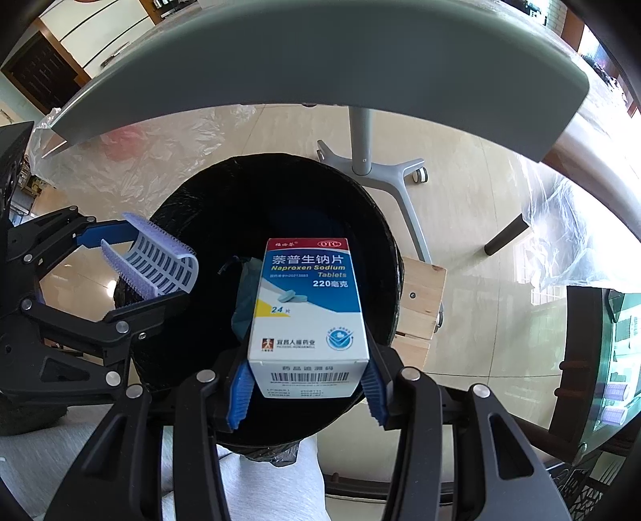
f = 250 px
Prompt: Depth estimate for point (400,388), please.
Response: approximately 7.1 centimetres

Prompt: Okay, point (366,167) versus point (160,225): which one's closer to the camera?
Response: point (160,225)

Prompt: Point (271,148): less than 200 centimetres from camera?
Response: yep

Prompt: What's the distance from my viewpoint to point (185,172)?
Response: approximately 47.9 centimetres

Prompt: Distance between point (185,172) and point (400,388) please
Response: approximately 57.4 centimetres

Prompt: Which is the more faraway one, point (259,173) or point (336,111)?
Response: point (336,111)

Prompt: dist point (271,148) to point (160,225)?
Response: approximately 98.8 centimetres

